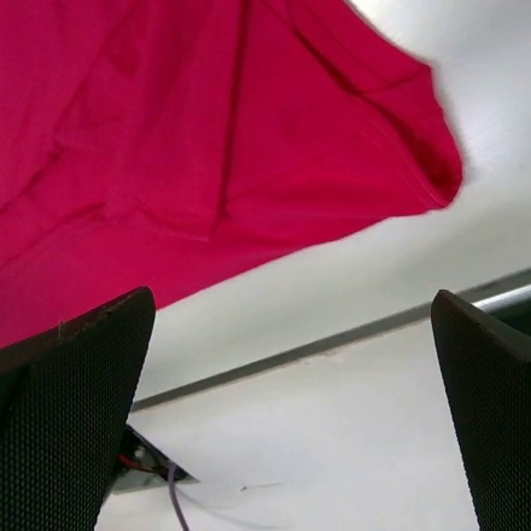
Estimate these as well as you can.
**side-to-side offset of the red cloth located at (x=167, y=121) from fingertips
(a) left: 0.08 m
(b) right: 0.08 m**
a

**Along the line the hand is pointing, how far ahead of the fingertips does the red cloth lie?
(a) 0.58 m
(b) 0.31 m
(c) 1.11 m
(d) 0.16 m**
d

